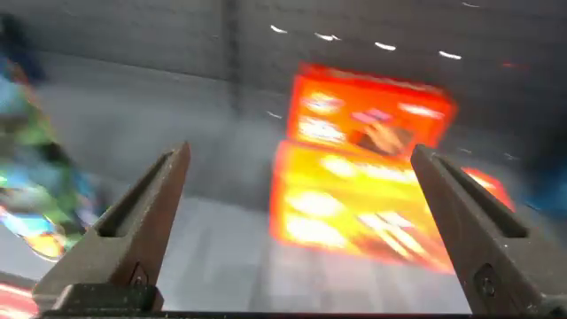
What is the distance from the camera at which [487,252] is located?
7.7cm

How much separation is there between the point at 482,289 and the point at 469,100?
0.374 m

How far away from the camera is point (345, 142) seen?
410 millimetres

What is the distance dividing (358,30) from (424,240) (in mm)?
250

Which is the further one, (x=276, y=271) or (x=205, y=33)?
(x=205, y=33)

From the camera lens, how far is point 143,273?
0.079 metres

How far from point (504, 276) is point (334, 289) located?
0.789 ft

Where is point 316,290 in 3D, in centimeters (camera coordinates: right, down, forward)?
(3.2, 13.2, 28.7)

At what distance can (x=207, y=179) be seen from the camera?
0.376m

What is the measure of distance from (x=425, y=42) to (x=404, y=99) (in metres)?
0.069

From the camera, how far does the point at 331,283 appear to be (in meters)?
0.294

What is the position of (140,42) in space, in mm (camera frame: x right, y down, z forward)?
(-203, -163, 405)

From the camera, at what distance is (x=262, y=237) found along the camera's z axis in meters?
0.324

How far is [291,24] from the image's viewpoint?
13.98 inches

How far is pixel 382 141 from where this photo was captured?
0.401 m

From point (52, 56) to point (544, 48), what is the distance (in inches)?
26.32

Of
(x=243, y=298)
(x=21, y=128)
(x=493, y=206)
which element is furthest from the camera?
(x=243, y=298)

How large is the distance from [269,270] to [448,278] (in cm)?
19.2

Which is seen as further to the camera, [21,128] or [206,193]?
[206,193]

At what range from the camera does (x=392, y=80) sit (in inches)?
15.03

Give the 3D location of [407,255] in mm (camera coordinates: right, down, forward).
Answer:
(134, 107, 317)

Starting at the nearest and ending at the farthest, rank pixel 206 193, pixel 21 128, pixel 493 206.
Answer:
pixel 493 206 < pixel 21 128 < pixel 206 193

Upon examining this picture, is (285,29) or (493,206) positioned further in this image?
(285,29)
